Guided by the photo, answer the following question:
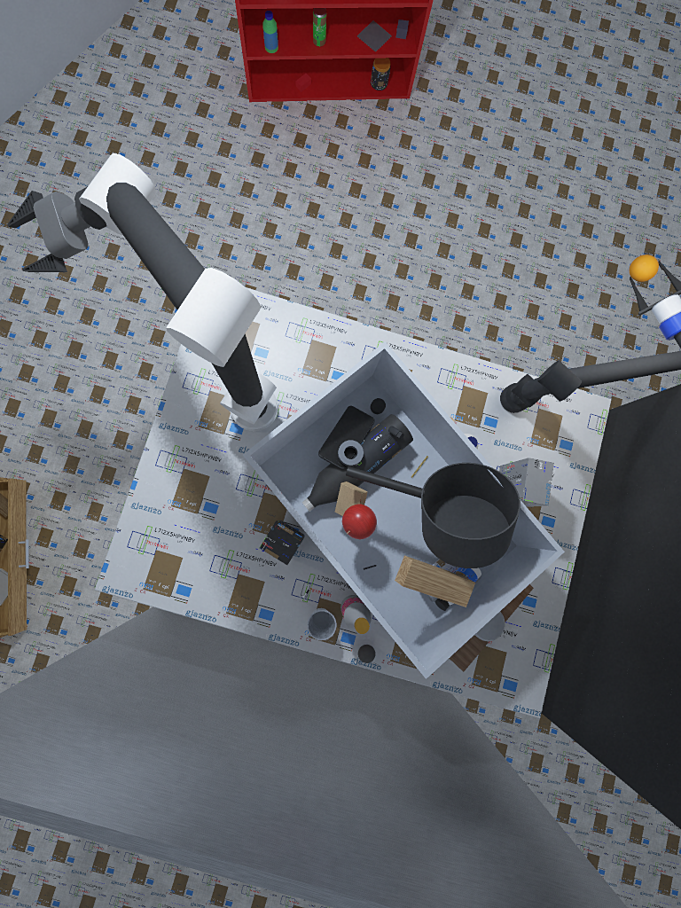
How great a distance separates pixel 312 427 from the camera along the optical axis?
133.0cm

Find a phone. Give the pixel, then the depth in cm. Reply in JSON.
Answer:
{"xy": [345, 432], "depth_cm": 125.8}

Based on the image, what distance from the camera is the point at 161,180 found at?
228.2 centimetres

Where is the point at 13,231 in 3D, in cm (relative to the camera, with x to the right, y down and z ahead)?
(-140.0, -95.2, 221.2)

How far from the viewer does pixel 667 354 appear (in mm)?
1161

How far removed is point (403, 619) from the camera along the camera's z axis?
4.214ft

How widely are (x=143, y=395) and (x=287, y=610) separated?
50.84 inches

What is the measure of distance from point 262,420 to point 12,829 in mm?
1915

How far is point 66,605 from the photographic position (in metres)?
2.037

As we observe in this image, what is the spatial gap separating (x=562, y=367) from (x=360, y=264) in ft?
4.832

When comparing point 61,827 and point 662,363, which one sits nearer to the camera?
point 61,827

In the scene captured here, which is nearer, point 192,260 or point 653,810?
point 192,260

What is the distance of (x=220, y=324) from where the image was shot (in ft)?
2.243

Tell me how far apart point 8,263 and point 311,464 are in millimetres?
1802

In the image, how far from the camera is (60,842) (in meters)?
1.931

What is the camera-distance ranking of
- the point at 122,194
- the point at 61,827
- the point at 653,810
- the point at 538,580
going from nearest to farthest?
the point at 61,827
the point at 122,194
the point at 538,580
the point at 653,810

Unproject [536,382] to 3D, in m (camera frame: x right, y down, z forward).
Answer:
(0.432, -0.158, 1.141)

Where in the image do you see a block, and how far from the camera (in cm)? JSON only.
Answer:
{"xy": [434, 581], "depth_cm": 108.9}

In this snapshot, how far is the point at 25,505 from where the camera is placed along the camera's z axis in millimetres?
2058
